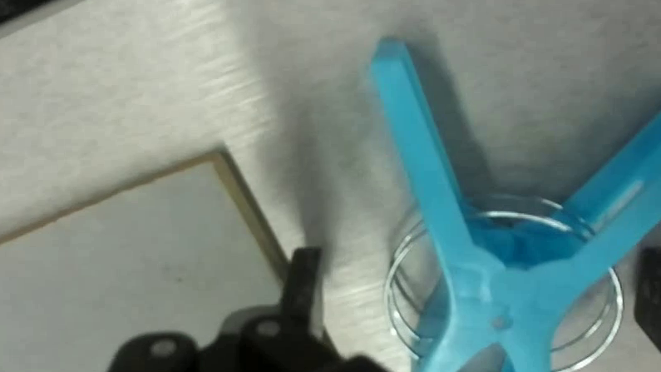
camera range to point <471, 201> (mm) = 158
foreground pick, point <244, 344> vs the blue clip at <503, 307> = point <244, 344>
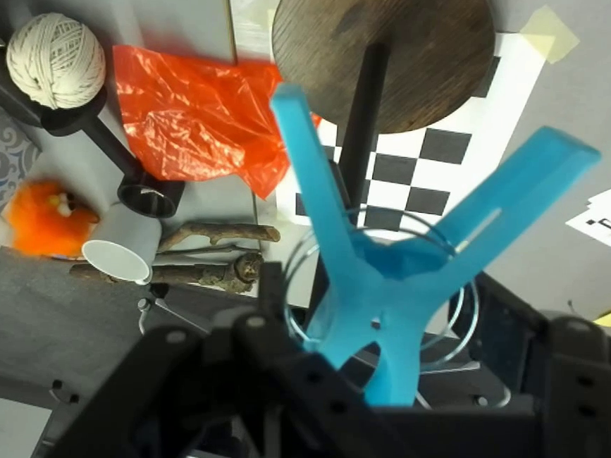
camera range to the clip at <375, 287> (mm) = 153
foreground pick, point <456, 27> vs point <84, 158> = point <456, 27>
